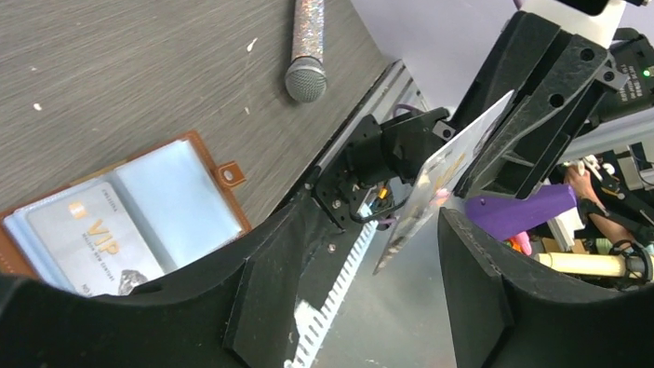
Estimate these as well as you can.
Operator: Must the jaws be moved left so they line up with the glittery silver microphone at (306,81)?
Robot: yes
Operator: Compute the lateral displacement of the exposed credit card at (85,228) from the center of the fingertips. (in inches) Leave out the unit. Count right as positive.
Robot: -7.8
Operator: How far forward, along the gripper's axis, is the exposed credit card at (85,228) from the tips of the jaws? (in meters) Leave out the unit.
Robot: 0.061
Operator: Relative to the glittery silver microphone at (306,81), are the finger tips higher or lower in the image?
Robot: lower
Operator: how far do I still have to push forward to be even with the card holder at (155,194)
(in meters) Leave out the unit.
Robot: 0.101
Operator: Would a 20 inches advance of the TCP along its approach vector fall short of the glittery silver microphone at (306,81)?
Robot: no
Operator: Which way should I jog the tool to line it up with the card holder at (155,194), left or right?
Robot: left
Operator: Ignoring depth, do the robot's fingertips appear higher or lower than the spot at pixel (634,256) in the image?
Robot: higher
